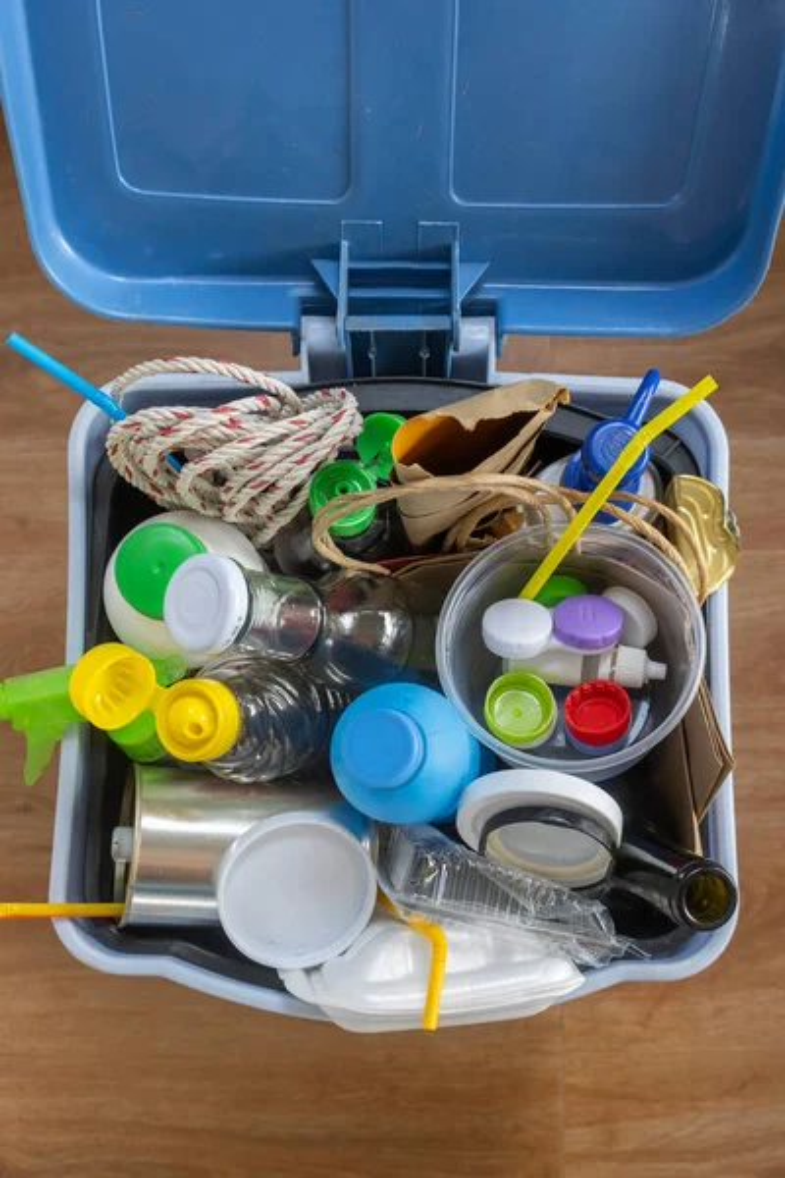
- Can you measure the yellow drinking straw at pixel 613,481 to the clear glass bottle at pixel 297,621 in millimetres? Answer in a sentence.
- The distance separating the yellow drinking straw at pixel 613,481 and the clear glass bottle at pixel 297,621 is roughly 198 mm.
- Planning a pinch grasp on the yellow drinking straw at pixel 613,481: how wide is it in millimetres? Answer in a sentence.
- From the image, the width of the yellow drinking straw at pixel 613,481 is estimated at 7 mm.
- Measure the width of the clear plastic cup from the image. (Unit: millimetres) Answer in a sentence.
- The estimated width of the clear plastic cup is 135 mm.
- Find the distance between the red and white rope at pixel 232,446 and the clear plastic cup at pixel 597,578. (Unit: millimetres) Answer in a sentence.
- The distance from the red and white rope at pixel 232,446 to the clear plastic cup at pixel 597,578 is 218 mm.
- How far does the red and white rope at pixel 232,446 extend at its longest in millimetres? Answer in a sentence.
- Measured along its longest side, the red and white rope at pixel 232,446 is about 131 mm.
